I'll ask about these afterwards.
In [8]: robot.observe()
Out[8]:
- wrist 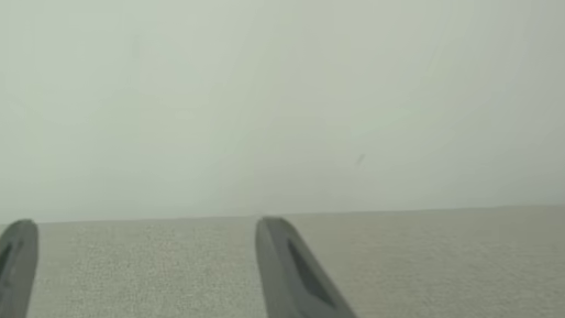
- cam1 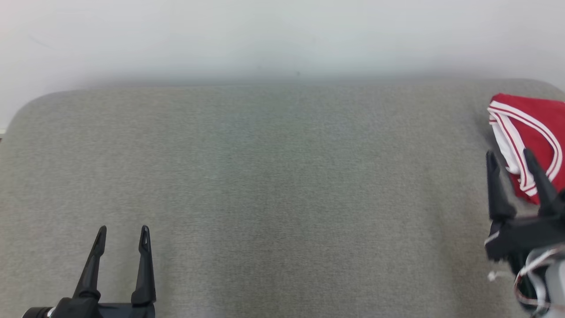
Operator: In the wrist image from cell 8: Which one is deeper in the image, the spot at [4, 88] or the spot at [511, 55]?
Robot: spot at [511, 55]
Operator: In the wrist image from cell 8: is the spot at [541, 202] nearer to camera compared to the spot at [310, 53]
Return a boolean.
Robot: False
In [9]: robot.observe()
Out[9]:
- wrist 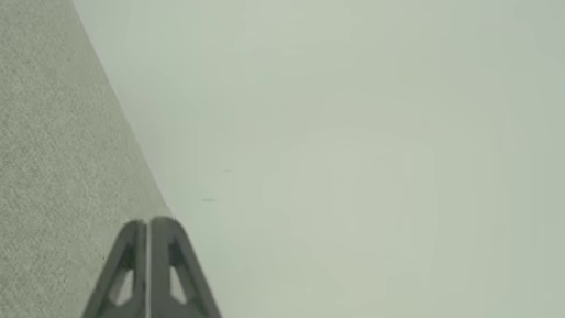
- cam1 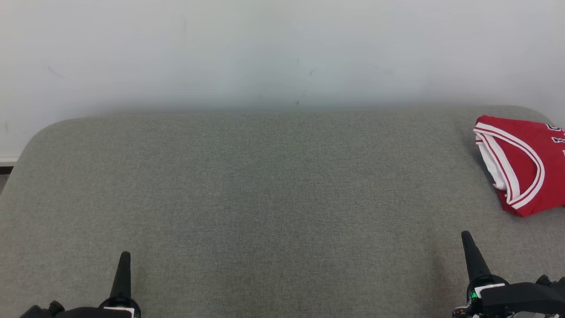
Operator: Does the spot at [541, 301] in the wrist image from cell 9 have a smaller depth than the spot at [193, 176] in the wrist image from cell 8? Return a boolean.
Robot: False
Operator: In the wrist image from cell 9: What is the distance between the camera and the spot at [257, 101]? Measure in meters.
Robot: 0.629
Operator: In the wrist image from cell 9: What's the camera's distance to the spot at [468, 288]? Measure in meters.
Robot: 0.772
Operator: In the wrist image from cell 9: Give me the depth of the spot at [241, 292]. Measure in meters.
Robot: 0.728
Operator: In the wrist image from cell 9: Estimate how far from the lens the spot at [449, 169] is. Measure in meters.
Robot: 0.699
